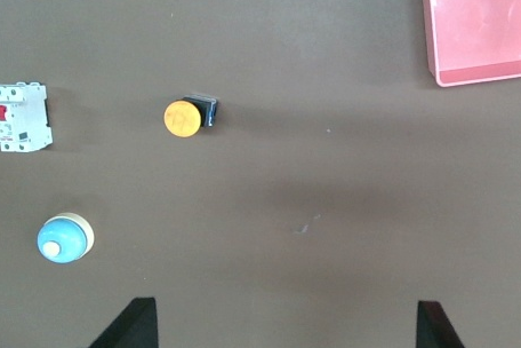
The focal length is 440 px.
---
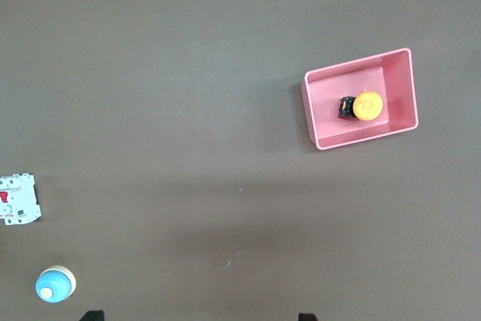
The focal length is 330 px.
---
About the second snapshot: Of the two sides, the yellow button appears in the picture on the right.
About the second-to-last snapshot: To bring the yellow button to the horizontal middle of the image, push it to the right.
